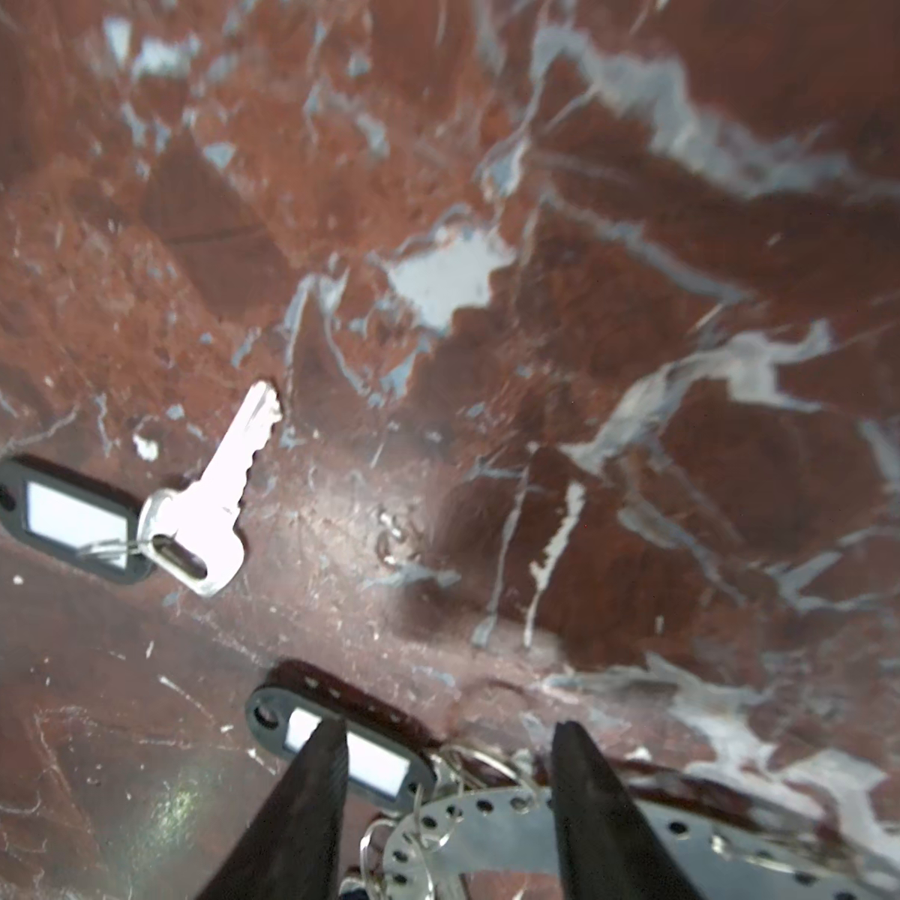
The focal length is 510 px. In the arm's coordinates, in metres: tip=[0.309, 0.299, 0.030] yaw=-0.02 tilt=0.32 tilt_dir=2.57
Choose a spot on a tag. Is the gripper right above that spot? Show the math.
Tag: pixel (372, 767)
Where the gripper would land: (460, 672)
Error right in the picture ≈ -0.020 m
Error up in the picture ≈ -0.026 m
Picture right, in the arm's axes = (cos(yaw), sin(yaw)) = (cos(-0.02), sin(-0.02)) = (1.000, -0.020)
Picture up, in the arm's axes = (-sin(yaw), cos(yaw)) = (0.020, 1.000)
Move = error right × picture right + error up × picture up = -0.020 × (1.000, -0.020) + (-0.026) × (0.020, 1.000) = (-0.021, -0.026) m
Goal = tip + move = (0.309, 0.299) + (-0.021, -0.026) = (0.288, 0.273) m
Distance to move = √((-0.021)² + (-0.026)²) = 0.033 m
Lined up (within 0.02 m)? 0.033 ≥ 0.02, so no
